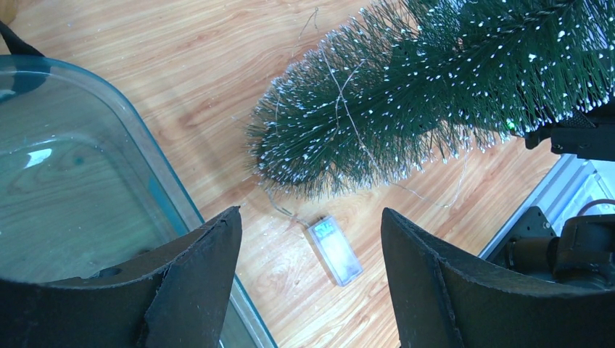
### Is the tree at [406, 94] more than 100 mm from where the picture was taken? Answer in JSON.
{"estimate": true}

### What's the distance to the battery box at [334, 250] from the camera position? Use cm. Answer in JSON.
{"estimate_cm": 35.9}

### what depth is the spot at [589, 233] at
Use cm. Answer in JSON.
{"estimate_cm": 36.5}

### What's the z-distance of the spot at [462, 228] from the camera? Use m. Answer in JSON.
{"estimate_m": 0.458}

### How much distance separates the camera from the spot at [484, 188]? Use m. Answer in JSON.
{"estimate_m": 0.491}

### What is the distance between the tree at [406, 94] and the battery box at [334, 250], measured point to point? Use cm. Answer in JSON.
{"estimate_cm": 22.8}

